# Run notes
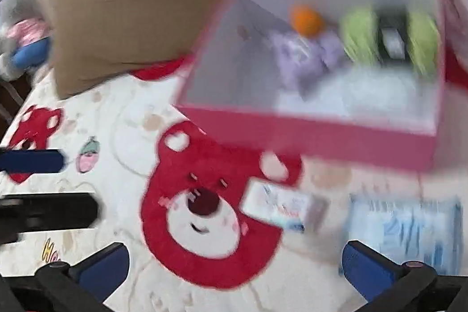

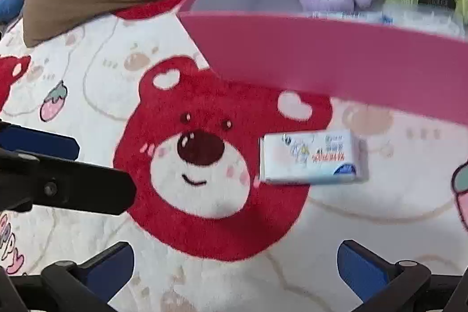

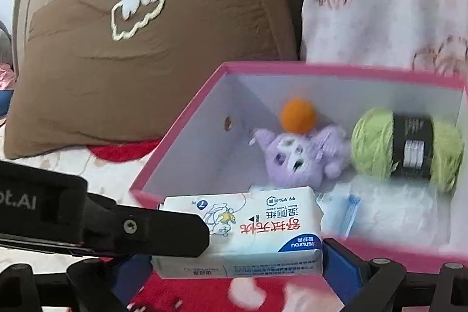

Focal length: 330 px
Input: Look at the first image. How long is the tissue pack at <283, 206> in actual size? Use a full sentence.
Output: A ruler laid along the tissue pack at <283, 206> would read about 9.6 cm.
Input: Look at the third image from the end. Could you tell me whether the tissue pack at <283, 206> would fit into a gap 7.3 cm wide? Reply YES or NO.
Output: YES.
